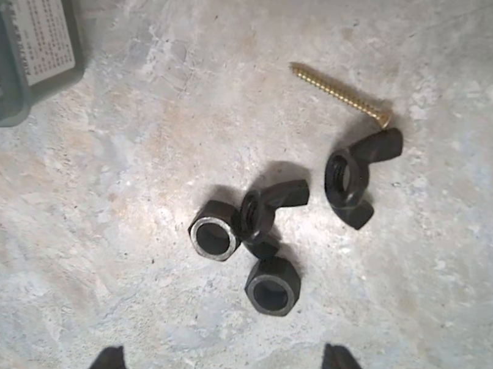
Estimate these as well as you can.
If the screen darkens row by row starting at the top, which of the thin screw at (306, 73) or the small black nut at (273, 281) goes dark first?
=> the thin screw
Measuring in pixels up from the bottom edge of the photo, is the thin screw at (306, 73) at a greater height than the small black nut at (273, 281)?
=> yes
